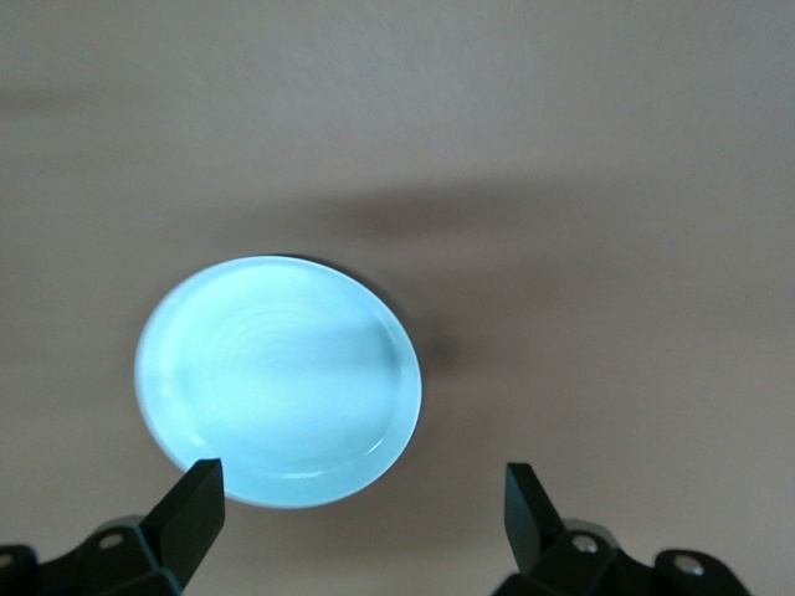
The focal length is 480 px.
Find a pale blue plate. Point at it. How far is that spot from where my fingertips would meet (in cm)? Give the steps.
Where the fingertips would meet: pixel (369, 474), depth ≈ 16.4 cm
Pale blue plate: pixel (277, 369), depth ≈ 33.2 cm
Forward = object depth − fingertip depth = 33.2 − 16.4 = 16.8 cm
Right of the fingertips ≈ -7.4 cm
Down from the fingertips ≈ -1.2 cm
Distance = √(forward² + right² + down²) = √(16.8² + (-7.4)² + (-1.2)²) = 18.4 cm
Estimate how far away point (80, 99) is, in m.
0.28
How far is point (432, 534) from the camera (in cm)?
37.9
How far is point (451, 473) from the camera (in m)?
0.36
